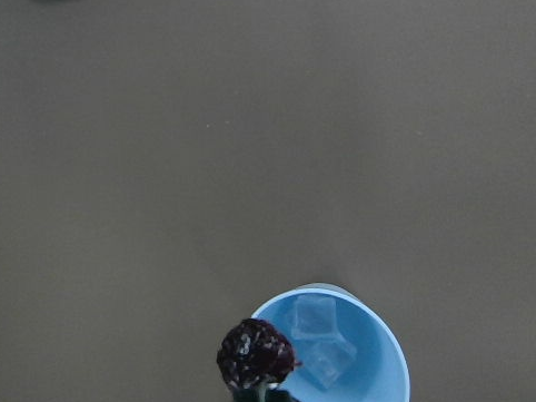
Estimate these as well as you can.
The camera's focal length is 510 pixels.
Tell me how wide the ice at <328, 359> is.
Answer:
25 millimetres
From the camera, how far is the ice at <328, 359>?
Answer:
292 millimetres
